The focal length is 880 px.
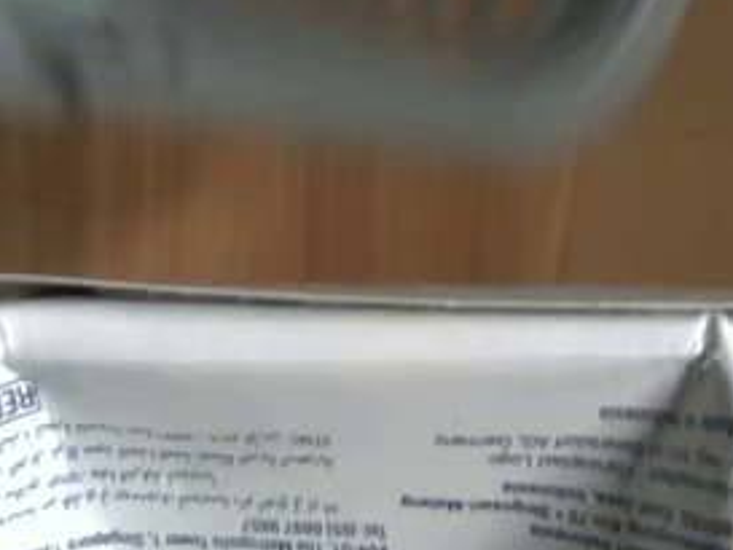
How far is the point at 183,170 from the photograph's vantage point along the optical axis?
481 millimetres

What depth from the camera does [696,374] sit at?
6.7 cm

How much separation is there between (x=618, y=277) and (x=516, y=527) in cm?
60.0

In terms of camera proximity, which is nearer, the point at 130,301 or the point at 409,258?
the point at 130,301

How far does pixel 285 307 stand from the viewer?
0.235ft

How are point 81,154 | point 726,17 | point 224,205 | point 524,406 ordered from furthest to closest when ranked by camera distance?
point 726,17
point 224,205
point 81,154
point 524,406

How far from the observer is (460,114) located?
0.685 feet

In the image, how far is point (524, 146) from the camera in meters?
0.225

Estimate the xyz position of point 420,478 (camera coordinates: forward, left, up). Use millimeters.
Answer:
(71, -4, -16)

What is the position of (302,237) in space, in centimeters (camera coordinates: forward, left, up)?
(54.1, 3.9, 2.3)

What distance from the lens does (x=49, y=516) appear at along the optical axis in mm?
73

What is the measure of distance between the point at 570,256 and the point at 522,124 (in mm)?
473

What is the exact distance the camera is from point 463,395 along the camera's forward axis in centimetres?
6.9

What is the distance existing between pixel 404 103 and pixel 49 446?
13.9 centimetres

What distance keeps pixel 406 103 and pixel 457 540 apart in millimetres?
141

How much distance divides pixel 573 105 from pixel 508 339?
0.574 ft

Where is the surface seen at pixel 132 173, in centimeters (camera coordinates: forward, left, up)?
(46.5, 12.1, 5.4)

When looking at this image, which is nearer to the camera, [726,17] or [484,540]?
[484,540]

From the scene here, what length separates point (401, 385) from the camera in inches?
2.74

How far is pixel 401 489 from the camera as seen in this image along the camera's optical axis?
71 mm

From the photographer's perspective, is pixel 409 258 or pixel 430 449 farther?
pixel 409 258

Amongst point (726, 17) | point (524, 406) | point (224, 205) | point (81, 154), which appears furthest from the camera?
point (726, 17)

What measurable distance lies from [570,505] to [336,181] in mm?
483
